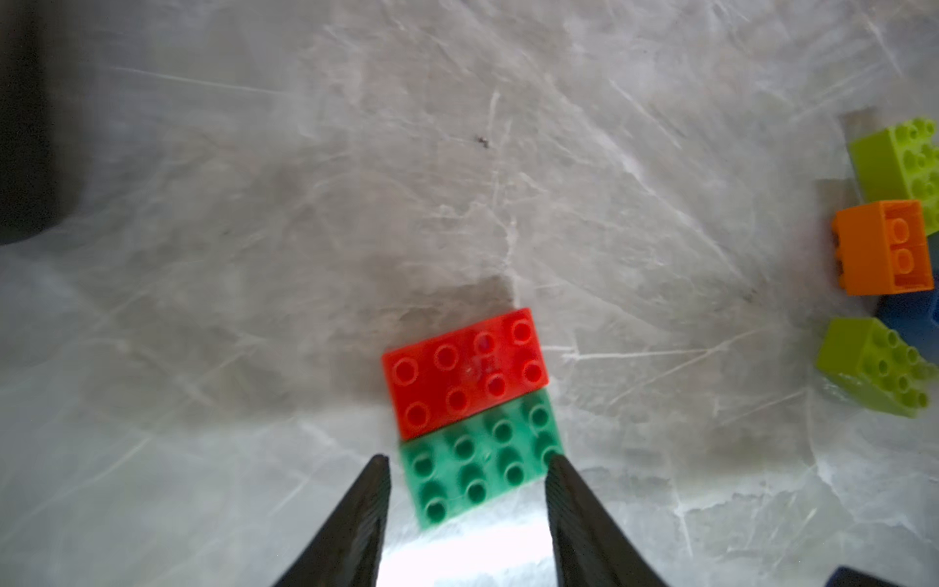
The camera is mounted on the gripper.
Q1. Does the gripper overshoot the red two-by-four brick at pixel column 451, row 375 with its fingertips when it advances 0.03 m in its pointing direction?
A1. nope

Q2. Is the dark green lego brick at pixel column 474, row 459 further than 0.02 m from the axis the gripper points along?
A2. yep

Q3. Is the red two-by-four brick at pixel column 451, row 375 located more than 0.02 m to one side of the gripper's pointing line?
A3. nope

